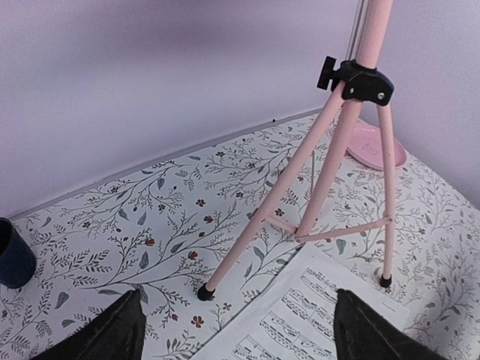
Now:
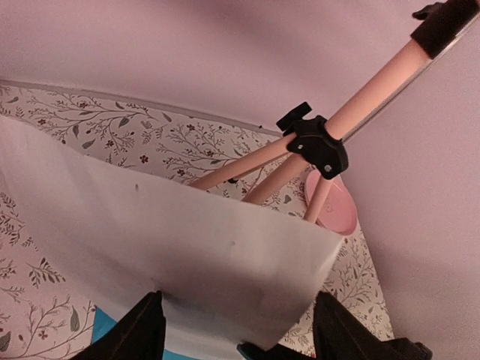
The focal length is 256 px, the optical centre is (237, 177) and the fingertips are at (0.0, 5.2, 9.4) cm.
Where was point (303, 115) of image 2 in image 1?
[332, 67]
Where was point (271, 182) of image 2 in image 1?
[336, 149]
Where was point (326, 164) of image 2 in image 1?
[378, 93]
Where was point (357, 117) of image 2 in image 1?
[377, 40]
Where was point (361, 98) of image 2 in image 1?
[369, 26]
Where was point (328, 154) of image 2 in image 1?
[375, 84]
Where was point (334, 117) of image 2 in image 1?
[361, 51]
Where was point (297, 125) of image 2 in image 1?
[339, 74]
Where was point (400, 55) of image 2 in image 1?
out of view
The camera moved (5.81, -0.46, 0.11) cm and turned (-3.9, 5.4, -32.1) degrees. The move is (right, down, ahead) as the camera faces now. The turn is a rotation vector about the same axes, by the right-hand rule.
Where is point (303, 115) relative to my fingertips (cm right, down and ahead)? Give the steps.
Match in image 1: (332, 67)
Lens distortion: too large to triangulate
Depth ≈ 21.8 cm
Right of the camera ≈ 5.8 cm
Down from the camera ≈ -5.5 cm
Offset = (right, down, depth) - fingertips = (5.8, -5.5, 21.8) - (0.0, 5.2, 9.4) = (5.8, -10.7, 12.4) cm
Is that point where the fingertips would close? no
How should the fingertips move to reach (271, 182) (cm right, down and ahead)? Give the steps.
Match in image 1: (336, 149)
Lens distortion: too large to triangulate
Depth ≈ 25.7 cm
Right of the camera = (x - centre x) · depth / focal length = (271 - 237) · 25.7 / 256 = 3.4 cm
Down from the camera = (y - centre y) · depth / focal length = (182 - 177) · 25.7 / 256 = 0.5 cm
Offset = (right, down, depth) - fingertips = (3.4, 0.5, 25.7) - (0.0, 5.2, 9.4) = (3.4, -4.7, 16.3) cm
Is that point where the fingertips would close? no
